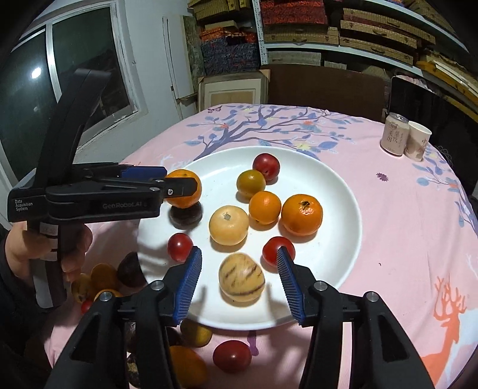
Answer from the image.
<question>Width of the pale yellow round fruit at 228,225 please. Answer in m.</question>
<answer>roughly 0.042 m</answer>
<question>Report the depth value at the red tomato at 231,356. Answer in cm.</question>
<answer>The depth is 10.2 cm.</answer>
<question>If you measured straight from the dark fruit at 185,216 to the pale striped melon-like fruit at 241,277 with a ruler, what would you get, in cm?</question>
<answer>Estimated: 11.0 cm.</answer>
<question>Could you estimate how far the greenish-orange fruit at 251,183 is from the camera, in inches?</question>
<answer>Around 8.8 in.</answer>
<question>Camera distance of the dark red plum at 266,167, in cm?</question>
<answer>It's 24.2 cm away.</answer>
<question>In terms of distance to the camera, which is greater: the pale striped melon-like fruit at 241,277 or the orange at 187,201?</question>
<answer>I think the orange.</answer>
